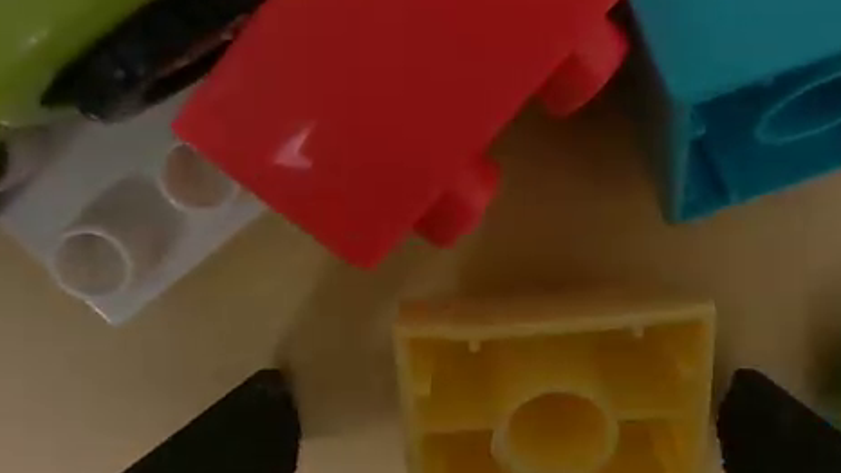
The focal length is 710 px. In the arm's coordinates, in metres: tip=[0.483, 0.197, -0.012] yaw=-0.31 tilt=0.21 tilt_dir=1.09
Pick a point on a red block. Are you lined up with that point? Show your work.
Red block: pixel (415, 31)
Where the gripper would land: (504, 410)
Offset right in the picture ≈ -0.007 m
Offset up in the picture ≈ 0.052 m
Picture right, in the arm's axes = (cos(yaw), sin(yaw)) = (cos(-0.31), sin(-0.31)) = (0.952, -0.305)
Picture up, in the arm's axes = (-sin(yaw), cos(yaw)) = (0.305, 0.952)
Move = offset right × picture right + offset up × picture up = -0.007 × (0.952, -0.305) + 0.052 × (0.305, 0.952) = (0.009, 0.052) m
Target = tip + move = (0.483, 0.197) + (0.009, 0.052) = (0.492, 0.249) m
Distance to move = √(0.009² + 0.052²) = 0.053 m
Lined up (within 0.02 m)? 0.053 ≥ 0.02, so no
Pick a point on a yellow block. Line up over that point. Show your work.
Yellow block: pixel (558, 435)
Where the gripper would land: (504, 410)
Offset right in the picture ≈ 0.006 m
Offset up in the picture ≈ 0.006 m, after correcting for the viewing angle (in raw pixels, the point is below the landing spot)
Picture right, in the arm's axes = (cos(yaw), sin(yaw)) = (cos(-0.31), sin(-0.31)) = (0.952, -0.305)
Picture up, in the arm's axes = (-sin(yaw), cos(yaw)) = (0.305, 0.952)
Move = offset right × picture right + offset up × picture up = 0.006 × (0.952, -0.305) + 0.006 × (0.305, 0.952) = (0.008, 0.004) m
Target = tip + move = (0.483, 0.197) + (0.008, 0.004) = (0.491, 0.201) m
Distance to move = √(0.008² + 0.004²) = 0.009 m
Lined up before moving (within 0.02 m)? 0.009 < 0.02, so yes
